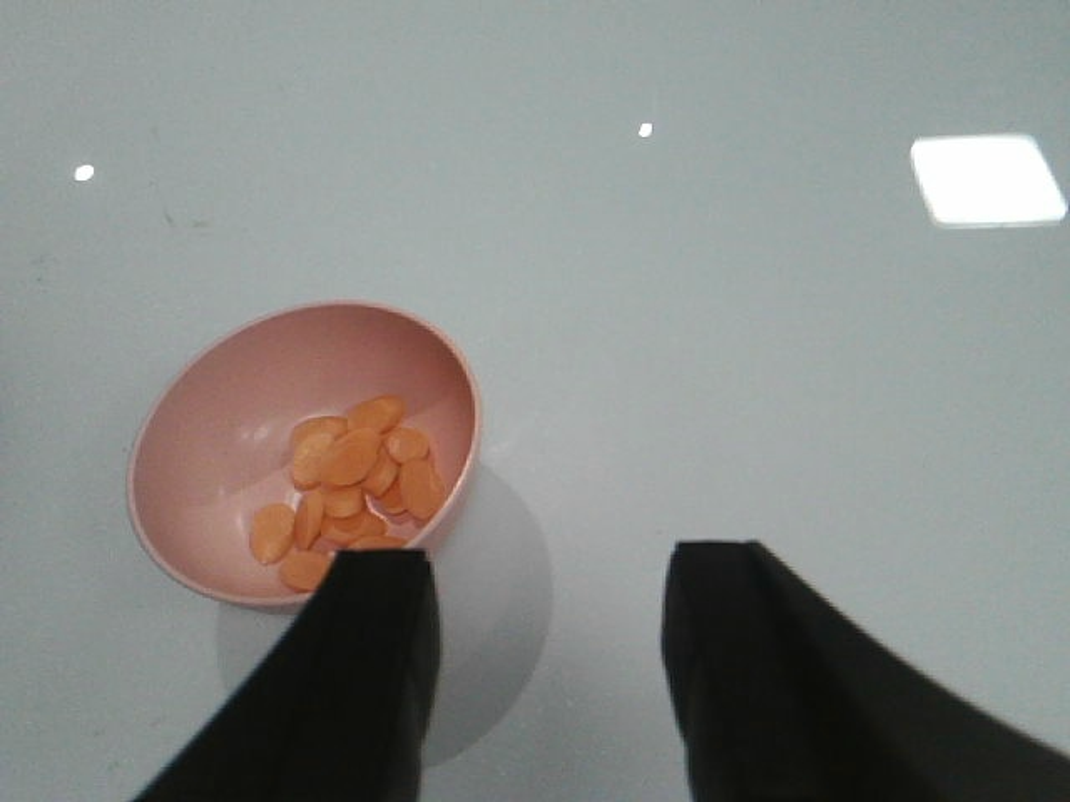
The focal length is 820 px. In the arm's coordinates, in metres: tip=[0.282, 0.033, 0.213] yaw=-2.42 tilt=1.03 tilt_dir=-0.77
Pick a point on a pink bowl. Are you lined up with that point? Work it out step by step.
Pink bowl: pixel (209, 460)
Where the gripper would land if lowered vertically: below the image
Error right in the image ~ -0.154 m
Error up in the image ~ 0.133 m
Image right, in the arm's axes = (cos(yaw), sin(yaw)) = (cos(-2.42), sin(-2.42)) = (-0.751, -0.661)
Image up, in the arm's axes = (-sin(yaw), cos(yaw)) = (0.661, -0.751)
Move = error right * image right + error up * image up = -0.154 * (-0.751, -0.661) + 0.133 * (0.661, -0.751) = (0.204, 0.002) m
New position = tip + move = (0.282, 0.033) + (0.204, 0.002) = (0.486, 0.035) m
Length of the move = sqrt(0.204**2 + 0.002**2) = 0.204 m
Lined up (within 0.02 m)? 0.204 >= 0.02, so no
